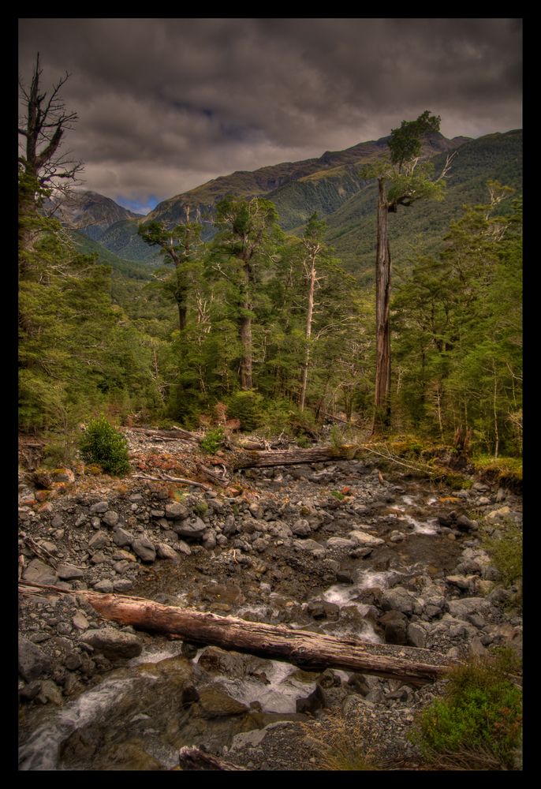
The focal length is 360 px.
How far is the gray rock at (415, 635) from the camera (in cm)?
509.8
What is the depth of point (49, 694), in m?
3.840
